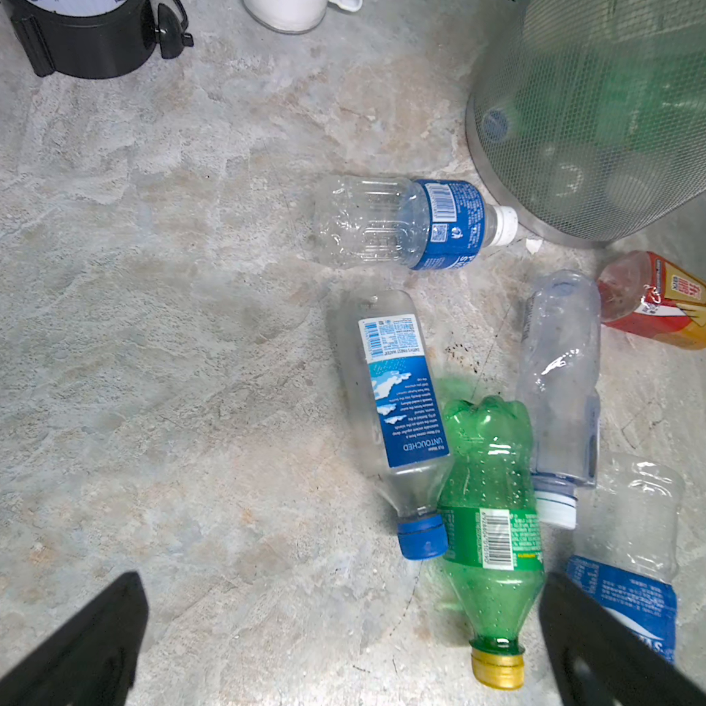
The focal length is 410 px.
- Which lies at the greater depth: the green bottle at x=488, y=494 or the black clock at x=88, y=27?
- The black clock
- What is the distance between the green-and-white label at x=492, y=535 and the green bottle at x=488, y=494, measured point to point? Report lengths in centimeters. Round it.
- 2 centimeters
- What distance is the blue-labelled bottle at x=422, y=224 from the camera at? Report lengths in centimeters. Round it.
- 30 centimeters
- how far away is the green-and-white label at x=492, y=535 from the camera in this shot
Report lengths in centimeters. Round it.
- 25 centimeters
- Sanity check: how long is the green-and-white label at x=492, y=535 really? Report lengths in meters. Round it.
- 0.05 meters
